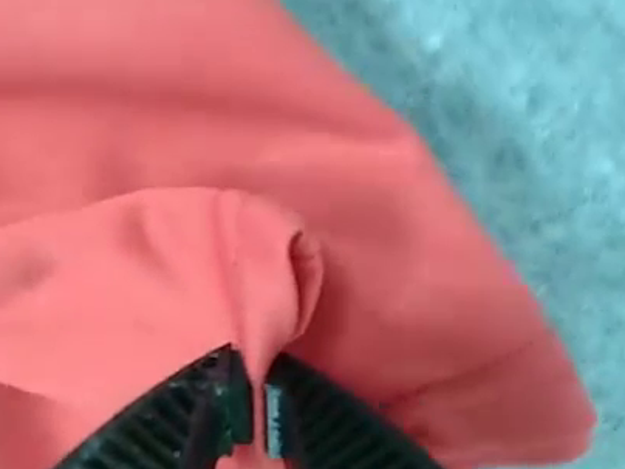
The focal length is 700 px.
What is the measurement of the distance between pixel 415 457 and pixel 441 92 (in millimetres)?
78

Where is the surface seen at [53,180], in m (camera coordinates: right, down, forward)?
(-0.053, -0.011, 0.143)

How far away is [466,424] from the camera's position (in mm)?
156

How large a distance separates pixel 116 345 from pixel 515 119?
9.9 cm

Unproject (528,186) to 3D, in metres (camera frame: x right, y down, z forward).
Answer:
(0.047, -0.010, 0.155)

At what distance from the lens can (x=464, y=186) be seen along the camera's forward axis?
6.14 inches

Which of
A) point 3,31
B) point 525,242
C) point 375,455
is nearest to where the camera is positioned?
point 375,455

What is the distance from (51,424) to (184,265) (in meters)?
0.06

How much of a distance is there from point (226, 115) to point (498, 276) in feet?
0.21

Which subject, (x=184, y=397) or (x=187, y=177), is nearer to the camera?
(x=184, y=397)

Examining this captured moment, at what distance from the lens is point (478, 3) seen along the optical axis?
0.14 meters

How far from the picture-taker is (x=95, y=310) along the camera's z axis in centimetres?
15.2

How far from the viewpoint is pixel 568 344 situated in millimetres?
171

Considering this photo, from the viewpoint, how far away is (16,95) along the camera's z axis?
13.8cm

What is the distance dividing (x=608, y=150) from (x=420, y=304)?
0.05 meters

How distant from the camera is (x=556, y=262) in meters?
0.16

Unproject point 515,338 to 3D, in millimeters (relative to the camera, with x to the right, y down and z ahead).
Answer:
(43, 22, 149)

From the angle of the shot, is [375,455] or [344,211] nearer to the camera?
[375,455]

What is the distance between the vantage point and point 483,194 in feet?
0.51

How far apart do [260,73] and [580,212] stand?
0.252 ft

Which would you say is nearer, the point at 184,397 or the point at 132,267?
the point at 184,397

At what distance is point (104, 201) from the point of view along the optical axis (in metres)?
0.14

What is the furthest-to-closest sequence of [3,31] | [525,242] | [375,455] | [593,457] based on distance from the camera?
[593,457]
[525,242]
[3,31]
[375,455]
